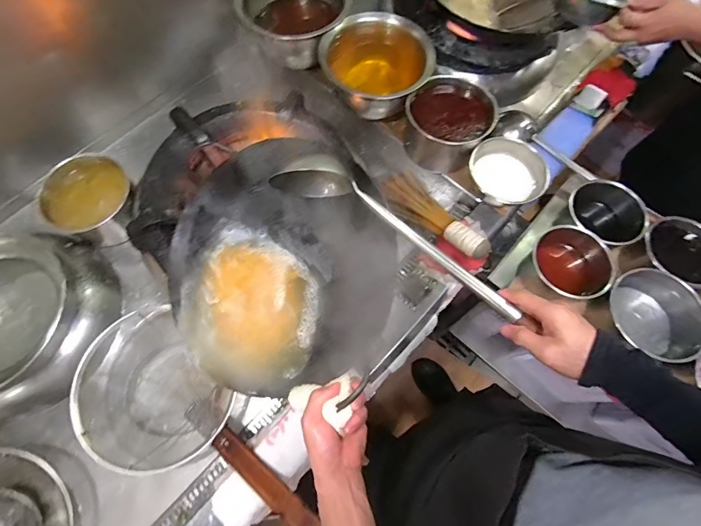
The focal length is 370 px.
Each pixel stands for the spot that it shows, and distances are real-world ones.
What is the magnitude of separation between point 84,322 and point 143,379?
0.627 feet

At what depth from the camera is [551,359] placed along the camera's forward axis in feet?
1.54

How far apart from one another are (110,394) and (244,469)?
33.4cm

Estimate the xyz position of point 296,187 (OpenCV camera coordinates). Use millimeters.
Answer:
(-93, -130, 631)

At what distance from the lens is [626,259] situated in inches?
33.44

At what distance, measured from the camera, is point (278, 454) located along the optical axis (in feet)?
2.21

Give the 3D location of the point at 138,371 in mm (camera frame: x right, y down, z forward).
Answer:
(-437, 222, 771)

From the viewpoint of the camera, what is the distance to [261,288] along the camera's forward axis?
2.302 ft

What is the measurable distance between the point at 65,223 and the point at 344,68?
29.51 inches

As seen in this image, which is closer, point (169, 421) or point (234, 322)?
point (234, 322)

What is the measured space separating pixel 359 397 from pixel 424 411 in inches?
37.91

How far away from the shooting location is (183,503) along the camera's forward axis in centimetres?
73.5

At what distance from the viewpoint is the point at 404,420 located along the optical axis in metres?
1.36

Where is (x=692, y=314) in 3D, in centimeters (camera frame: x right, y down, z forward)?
(64.2, 9.4, 72.3)

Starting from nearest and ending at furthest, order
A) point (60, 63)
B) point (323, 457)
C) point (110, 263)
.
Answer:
point (323, 457), point (110, 263), point (60, 63)

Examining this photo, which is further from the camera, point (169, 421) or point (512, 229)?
point (512, 229)

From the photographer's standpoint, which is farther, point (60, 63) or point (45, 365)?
point (60, 63)

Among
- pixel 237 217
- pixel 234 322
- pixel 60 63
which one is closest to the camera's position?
pixel 234 322

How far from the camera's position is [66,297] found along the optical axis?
75.5 centimetres

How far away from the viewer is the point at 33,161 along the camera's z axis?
1.05 metres

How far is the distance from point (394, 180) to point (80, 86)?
982 millimetres

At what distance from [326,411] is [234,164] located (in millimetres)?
445

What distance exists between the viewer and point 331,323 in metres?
0.70
